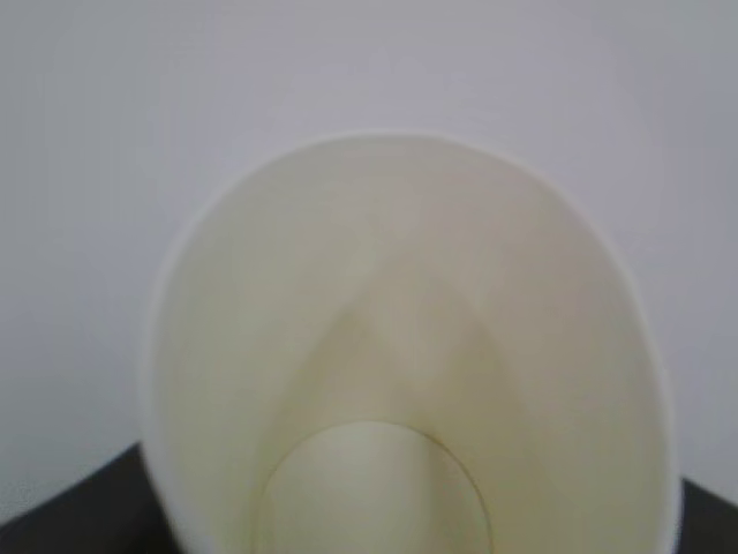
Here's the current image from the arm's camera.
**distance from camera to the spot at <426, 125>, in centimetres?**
26.1 cm

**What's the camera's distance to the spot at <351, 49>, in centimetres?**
31.0 cm

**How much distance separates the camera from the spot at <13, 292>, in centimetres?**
18.1 cm

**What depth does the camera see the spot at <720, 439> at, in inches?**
6.3 in

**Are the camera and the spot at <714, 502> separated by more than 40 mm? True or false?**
true

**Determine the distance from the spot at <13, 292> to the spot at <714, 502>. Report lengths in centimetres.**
19.1 cm

